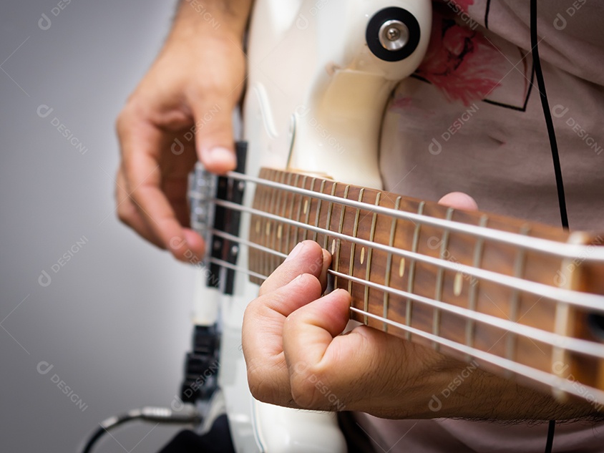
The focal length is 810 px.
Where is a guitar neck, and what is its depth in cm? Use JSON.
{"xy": [434, 271], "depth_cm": 30.0}
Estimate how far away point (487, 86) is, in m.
0.428
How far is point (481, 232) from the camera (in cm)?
27.7
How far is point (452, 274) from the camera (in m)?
0.292
